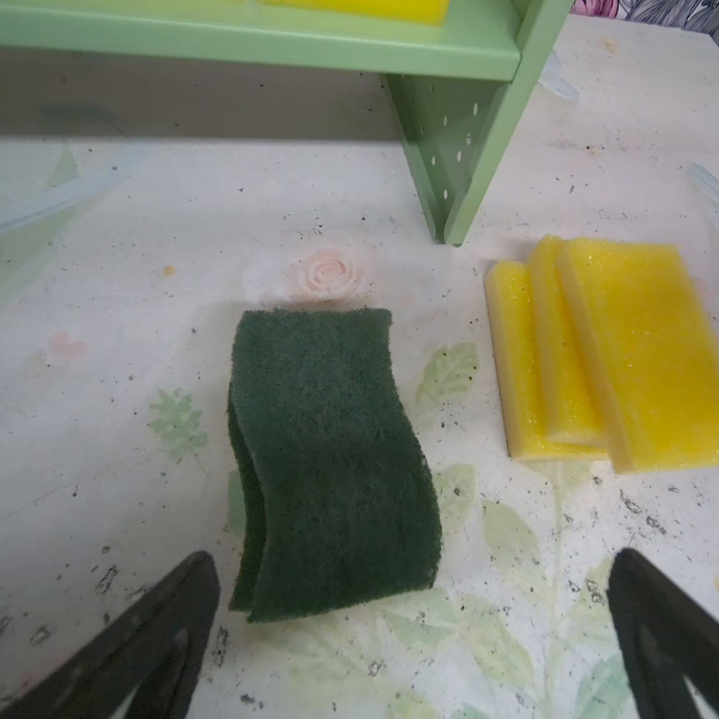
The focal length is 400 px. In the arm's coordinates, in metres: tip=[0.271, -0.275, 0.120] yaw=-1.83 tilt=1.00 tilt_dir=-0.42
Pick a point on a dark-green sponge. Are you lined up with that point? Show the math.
Dark-green sponge: at (344, 530)
Going straight down, the gripper lands at: (372, 583)
Gap right in the image: about -0.012 m
Gap up in the image: about 0.017 m
Image right, in the arm's axes = (cos(yaw), sin(yaw)) = (cos(-1.83), sin(-1.83)) = (-0.256, -0.967)
Image up, in the arm's axes = (-sin(yaw), cos(yaw)) = (0.967, -0.256)
Move = gap right * image right + gap up * image up = -0.012 * (-0.256, -0.967) + 0.017 * (0.967, -0.256) = (0.020, 0.007) m
Target = tip + move = (0.271, -0.275) + (0.020, 0.007) = (0.291, -0.268) m
Length of the move = sqrt(0.020^2 + 0.007^2) = 0.021 m
Lined up (within 0.02 m)? 0.021 >= 0.02, so no
